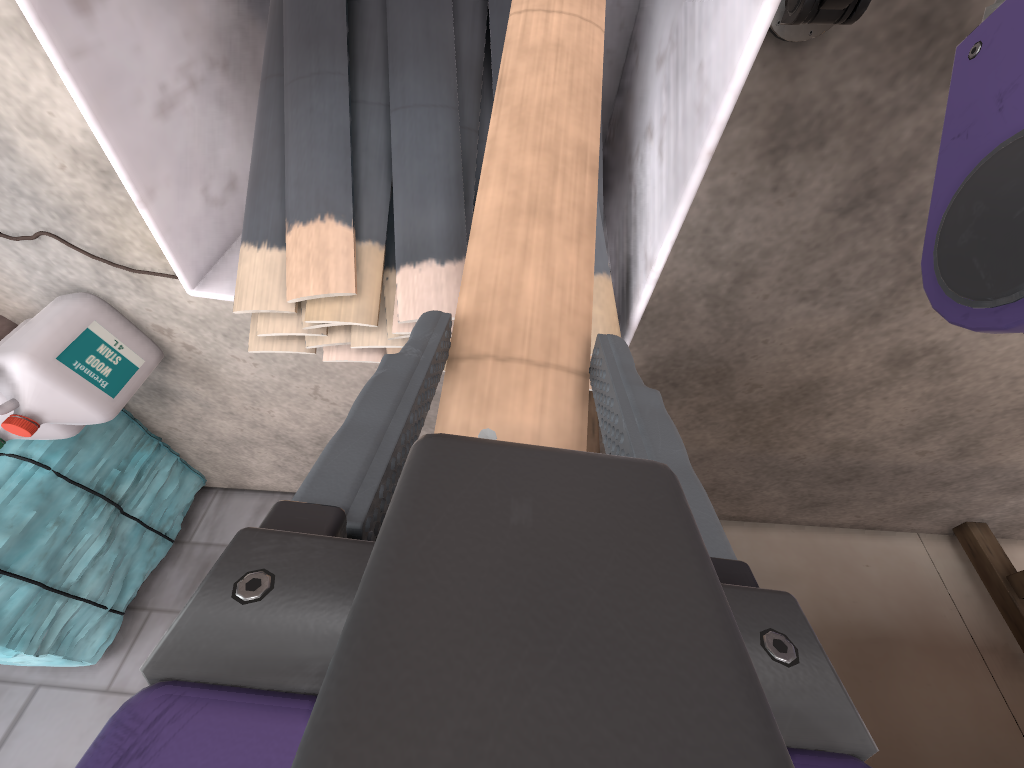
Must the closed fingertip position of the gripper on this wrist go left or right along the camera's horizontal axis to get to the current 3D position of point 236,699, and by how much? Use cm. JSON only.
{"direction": "left", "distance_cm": 3.2}

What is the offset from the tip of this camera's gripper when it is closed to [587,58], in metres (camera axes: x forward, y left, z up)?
(0.063, -0.036, 0.155)

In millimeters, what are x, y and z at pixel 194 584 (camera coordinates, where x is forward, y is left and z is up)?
(1366, 988, -624)

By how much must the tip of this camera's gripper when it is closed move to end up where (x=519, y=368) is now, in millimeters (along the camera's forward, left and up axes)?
(-9, 1, -10)

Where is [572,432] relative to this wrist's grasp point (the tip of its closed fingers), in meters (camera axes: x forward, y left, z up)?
(-0.013, -0.018, -0.033)

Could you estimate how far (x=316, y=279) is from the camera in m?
0.32

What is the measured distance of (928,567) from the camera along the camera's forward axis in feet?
4.43

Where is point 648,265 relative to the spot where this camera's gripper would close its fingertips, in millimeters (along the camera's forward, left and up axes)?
(160, -98, 73)

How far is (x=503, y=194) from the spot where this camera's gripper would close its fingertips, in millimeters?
70

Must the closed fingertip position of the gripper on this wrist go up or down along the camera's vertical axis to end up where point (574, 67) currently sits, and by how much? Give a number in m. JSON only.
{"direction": "up", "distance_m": 0.146}

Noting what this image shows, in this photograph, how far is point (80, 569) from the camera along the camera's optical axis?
1.11 m

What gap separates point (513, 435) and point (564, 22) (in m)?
0.23

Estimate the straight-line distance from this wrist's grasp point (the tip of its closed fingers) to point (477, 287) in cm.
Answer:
2.9

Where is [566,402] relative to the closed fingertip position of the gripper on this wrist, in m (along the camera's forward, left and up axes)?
(-0.010, -0.016, -0.022)

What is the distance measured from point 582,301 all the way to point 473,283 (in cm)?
4.4

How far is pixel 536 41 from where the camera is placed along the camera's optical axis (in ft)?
0.75

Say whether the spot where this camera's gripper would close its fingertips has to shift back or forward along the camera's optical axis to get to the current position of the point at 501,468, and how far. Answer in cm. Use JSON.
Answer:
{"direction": "back", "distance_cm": 12.1}

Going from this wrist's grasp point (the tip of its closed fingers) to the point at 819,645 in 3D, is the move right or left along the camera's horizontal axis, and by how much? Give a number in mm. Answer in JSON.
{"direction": "right", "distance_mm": 37}

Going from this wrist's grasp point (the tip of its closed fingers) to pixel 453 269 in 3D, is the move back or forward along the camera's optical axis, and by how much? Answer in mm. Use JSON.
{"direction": "forward", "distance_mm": 159}

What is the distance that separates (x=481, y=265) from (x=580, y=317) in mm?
45
